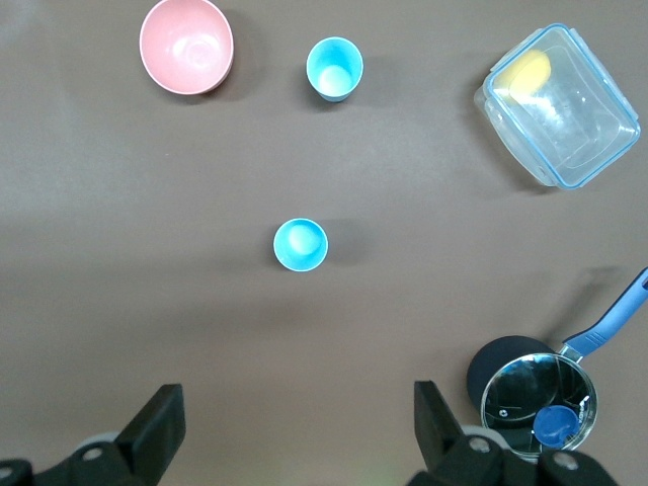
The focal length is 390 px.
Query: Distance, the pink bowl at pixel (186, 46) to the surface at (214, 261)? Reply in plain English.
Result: Just about 33.8 cm.
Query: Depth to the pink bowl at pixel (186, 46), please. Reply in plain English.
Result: Estimated at 59.4 cm.
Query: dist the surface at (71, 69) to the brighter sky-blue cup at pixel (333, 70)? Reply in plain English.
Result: About 41.7 cm, straight-line.
